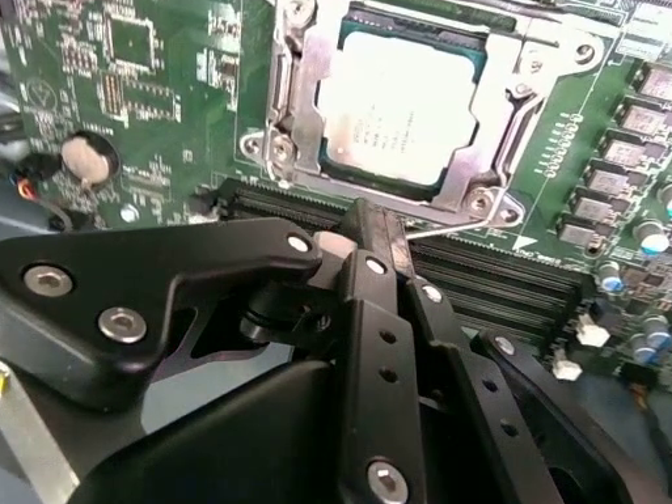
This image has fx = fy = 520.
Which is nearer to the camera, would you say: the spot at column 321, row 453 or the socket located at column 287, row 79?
That's the spot at column 321, row 453.
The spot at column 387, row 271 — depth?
4.8 in.
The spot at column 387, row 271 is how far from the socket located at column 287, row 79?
Somewhere around 3.1 in.
